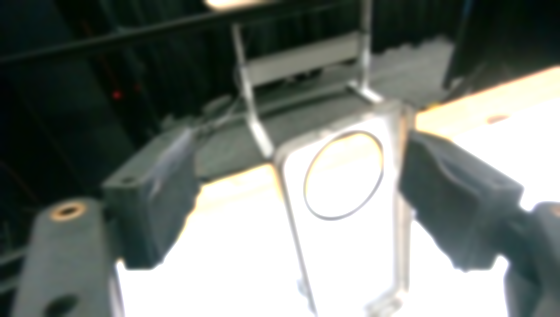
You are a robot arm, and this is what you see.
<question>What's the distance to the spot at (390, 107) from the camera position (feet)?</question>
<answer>0.5 feet</answer>
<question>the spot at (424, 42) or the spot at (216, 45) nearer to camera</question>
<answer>The spot at (216, 45)</answer>
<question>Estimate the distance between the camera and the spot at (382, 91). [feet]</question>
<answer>5.9 feet</answer>
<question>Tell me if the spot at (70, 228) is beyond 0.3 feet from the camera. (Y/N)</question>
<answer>N</answer>
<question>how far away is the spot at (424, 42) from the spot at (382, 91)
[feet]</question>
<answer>3.1 feet</answer>
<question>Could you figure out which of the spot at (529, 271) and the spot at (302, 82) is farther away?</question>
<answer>The spot at (302, 82)</answer>
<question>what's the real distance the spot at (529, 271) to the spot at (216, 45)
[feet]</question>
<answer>6.3 feet</answer>
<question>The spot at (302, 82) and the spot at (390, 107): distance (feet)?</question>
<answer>6.7 feet</answer>
